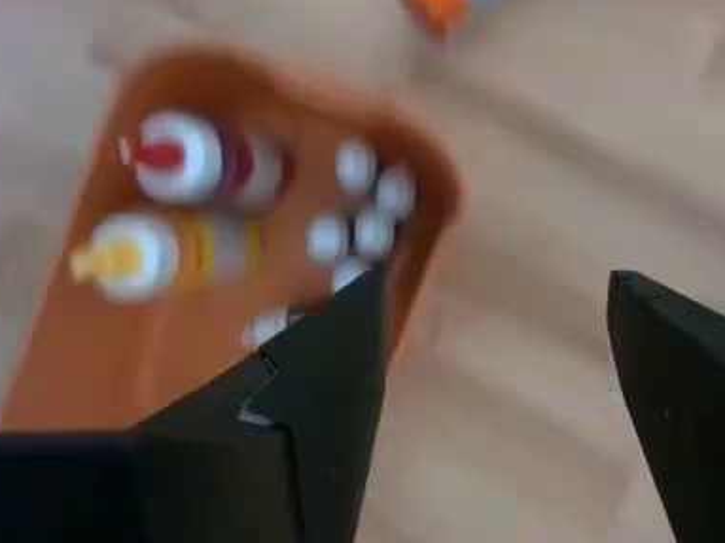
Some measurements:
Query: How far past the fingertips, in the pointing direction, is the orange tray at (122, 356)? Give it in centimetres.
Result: 15.8 centimetres.
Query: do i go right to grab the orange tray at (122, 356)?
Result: No.
